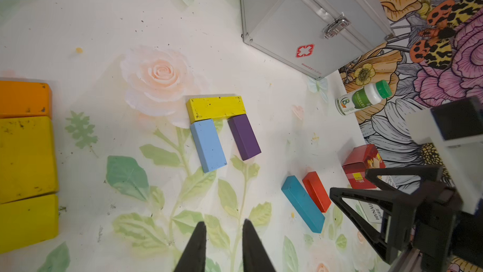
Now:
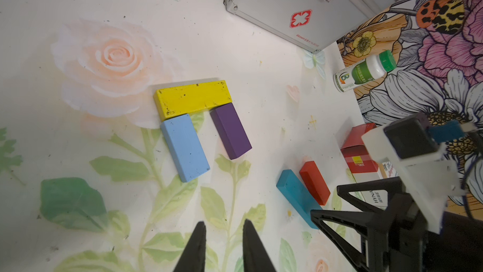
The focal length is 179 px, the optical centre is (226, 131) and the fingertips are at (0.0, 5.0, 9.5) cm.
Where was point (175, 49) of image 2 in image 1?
[203, 70]
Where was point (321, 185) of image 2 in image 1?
[323, 194]
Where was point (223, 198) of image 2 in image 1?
[235, 191]
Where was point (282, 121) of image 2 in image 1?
[288, 134]
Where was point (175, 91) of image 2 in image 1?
[203, 101]
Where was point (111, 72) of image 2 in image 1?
[157, 83]
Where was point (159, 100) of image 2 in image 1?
[191, 106]
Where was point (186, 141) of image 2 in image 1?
[210, 140]
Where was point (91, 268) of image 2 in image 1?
[136, 227]
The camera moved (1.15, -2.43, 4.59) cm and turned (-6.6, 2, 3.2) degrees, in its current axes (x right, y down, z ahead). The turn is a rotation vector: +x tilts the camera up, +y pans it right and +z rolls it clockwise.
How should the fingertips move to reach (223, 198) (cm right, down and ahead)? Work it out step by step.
In image 1: (235, 191)
Lens distortion: small
With the camera's turn undone = (235, 191) rotated by (6.6, -2, -3.2) degrees = (231, 168)
Disparity in y = 168 - 198 = -30 px
Pixels from centre = 168 - 131 = 37 px
Depth = (focal length * move down - pixels from centre * move ahead) / disparity = (179 * (-2.43) - 37 * 4.59) / (-30) = (-434.97 - 169.83) / (-30) = -604.8 / (-30) = 20.2 cm
Right of the camera ~ -0.3 cm
Down from the camera ~ 7.1 cm
Offset = (right, down, depth) - fingertips = (-0.3, 7.1, 20.2) - (0.0, 5.0, 9.5) = (-0.3, 2.1, 10.7) cm
Between the fingers? no
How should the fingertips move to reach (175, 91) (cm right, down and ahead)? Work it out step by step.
In image 1: (203, 101)
Lens distortion: small
With the camera's turn undone = (203, 101) rotated by (6.6, -2, -3.2) degrees = (194, 81)
Disparity in x = 194 - 175 = 19 px
Pixels from centre = 194 - 226 = -32 px
Depth = (focal length * move right - pixels from centre * move ahead) / disparity = (179 * 1.15 - (-32) * 4.59) / 19 = (205.85 - (-146.88)) / 19 = 352.73 / 19 = 18.6 cm
Right of the camera ~ -5.3 cm
Down from the camera ~ -3.9 cm
Offset = (right, down, depth) - fingertips = (-5.3, -3.9, 18.6) - (0.0, 5.0, 9.5) = (-5.3, -8.9, 9.1) cm
Between the fingers? no
